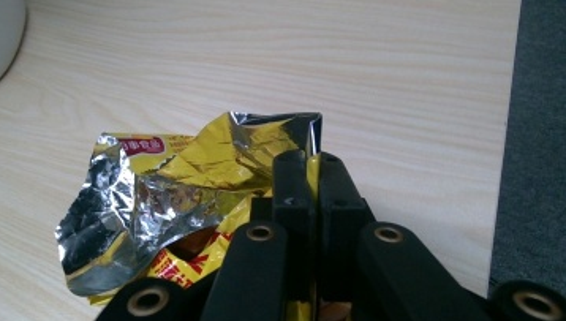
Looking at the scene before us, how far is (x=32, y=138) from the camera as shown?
25.1 cm

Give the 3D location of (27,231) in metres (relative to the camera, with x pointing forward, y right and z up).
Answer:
(0.208, -0.159, -0.044)

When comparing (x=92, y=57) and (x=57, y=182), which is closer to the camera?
(x=57, y=182)

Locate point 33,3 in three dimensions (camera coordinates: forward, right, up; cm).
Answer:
(35.5, -27.0, 17.0)

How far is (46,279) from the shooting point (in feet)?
0.627

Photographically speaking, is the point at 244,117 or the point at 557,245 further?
the point at 557,245

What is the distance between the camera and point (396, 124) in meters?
0.214

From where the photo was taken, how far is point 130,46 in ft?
0.957

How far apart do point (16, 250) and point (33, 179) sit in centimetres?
5.1

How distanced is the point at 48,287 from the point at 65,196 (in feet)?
0.187

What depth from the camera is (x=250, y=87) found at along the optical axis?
9.69 inches

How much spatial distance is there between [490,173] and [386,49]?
111 mm

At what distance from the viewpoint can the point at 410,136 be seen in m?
0.208

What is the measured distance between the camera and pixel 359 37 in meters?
0.259

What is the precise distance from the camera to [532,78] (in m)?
1.158

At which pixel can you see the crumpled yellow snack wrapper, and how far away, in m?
(171, 200), 0.125 m

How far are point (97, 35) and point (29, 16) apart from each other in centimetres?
10.6

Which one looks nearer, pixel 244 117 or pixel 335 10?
pixel 244 117
